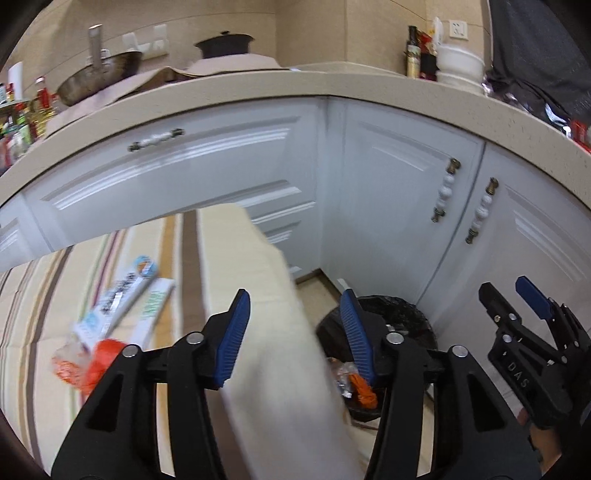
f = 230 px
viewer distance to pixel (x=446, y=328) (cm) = 39.9
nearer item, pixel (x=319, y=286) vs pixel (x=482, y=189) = pixel (x=482, y=189)
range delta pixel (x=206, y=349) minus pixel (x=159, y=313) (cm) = -12.5
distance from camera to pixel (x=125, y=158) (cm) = 34.6
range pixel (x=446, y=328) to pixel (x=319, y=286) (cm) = 58.0
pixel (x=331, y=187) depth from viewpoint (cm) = 64.0
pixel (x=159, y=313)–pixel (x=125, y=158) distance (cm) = 35.1
